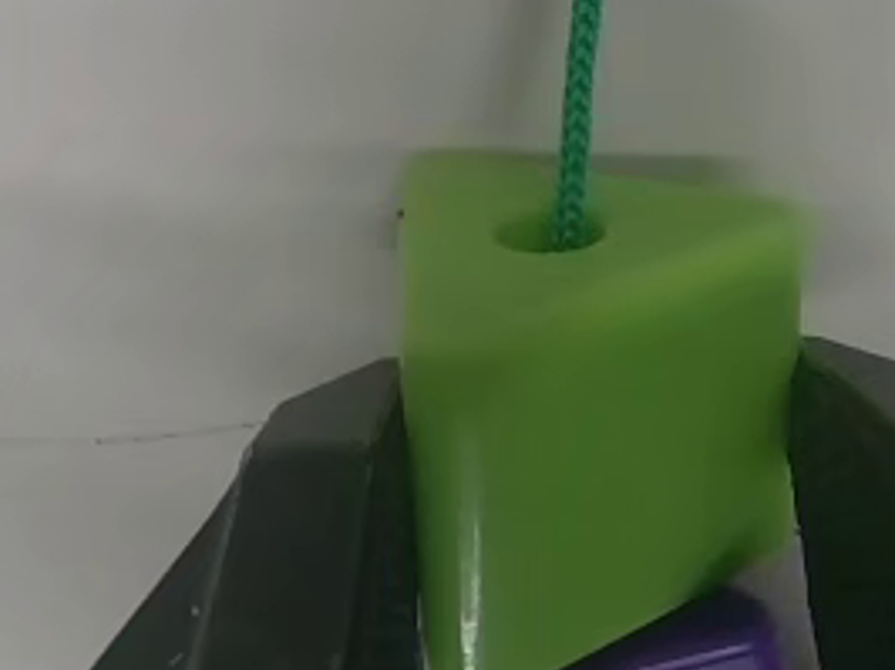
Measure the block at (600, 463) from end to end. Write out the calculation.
True size ≈ 3.3 cm
Endpoints: (600, 180), (600, 648)
Size in pixels = 648 - 180 = 468 px
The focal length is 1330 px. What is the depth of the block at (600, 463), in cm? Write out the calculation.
Distance = focal length · true size / size in pixels = 1330 · 3.3 / 468 = 9.4 cm
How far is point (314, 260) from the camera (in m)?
0.111
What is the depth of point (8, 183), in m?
0.113
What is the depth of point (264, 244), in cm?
11.2
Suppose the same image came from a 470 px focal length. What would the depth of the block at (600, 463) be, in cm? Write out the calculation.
Distance = focal length · true size / size in pixels = 470 · 3.3 / 468 = 3.3 cm
